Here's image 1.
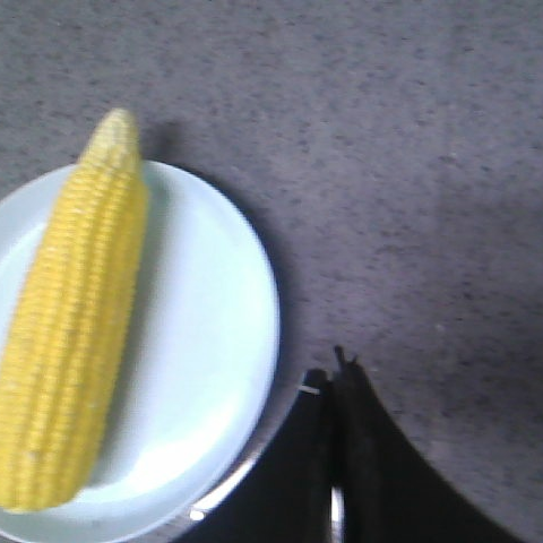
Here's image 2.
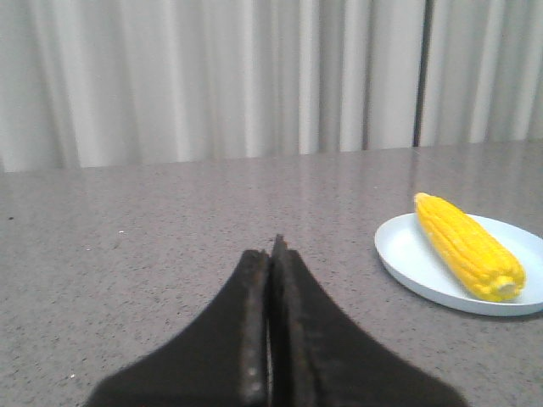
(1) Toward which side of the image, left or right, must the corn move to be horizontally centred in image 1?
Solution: Right
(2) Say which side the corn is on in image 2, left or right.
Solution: Right
